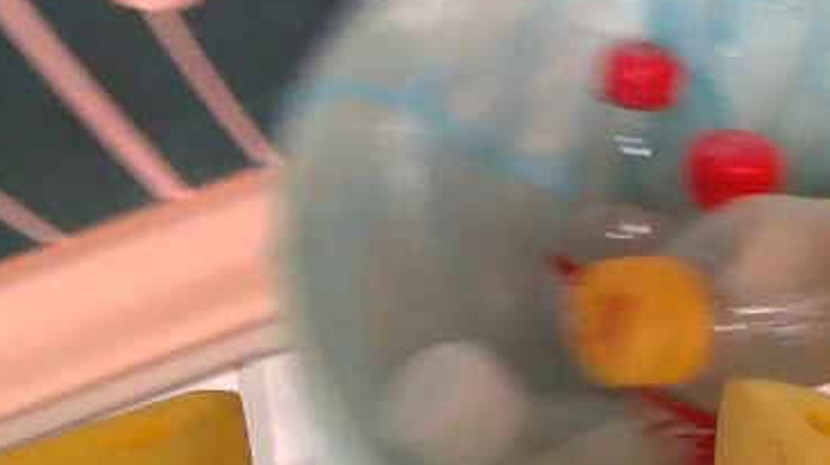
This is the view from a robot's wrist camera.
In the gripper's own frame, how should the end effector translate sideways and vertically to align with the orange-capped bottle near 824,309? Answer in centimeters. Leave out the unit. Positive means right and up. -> [+9.2, -8.0]
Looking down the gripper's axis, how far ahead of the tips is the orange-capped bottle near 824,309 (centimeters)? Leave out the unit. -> 11.6
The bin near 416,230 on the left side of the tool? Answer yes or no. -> Yes
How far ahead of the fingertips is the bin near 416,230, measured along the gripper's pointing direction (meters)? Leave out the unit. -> 0.169
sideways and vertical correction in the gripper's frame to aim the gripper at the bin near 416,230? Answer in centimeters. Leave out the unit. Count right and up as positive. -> [-1.7, -9.1]
